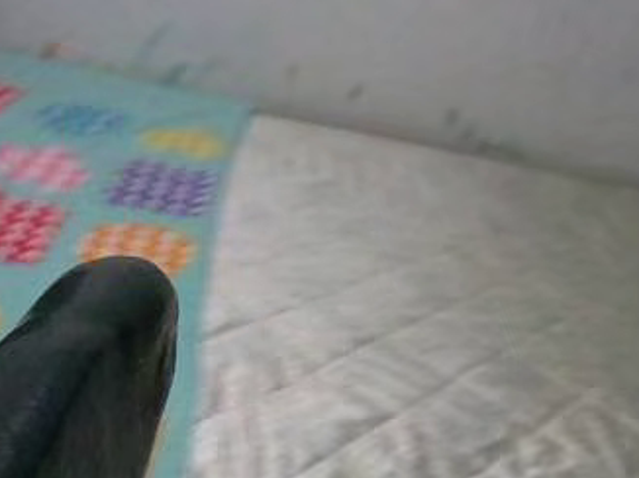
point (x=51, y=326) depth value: 80 millimetres.
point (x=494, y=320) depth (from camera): 934 millimetres.
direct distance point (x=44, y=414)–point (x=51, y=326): 14 millimetres.
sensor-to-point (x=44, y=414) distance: 68 millimetres.
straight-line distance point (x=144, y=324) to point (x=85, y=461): 19 millimetres.
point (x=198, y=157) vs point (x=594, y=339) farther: Point (x=198, y=157).
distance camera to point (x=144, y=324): 89 millimetres.
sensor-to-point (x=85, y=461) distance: 74 millimetres.
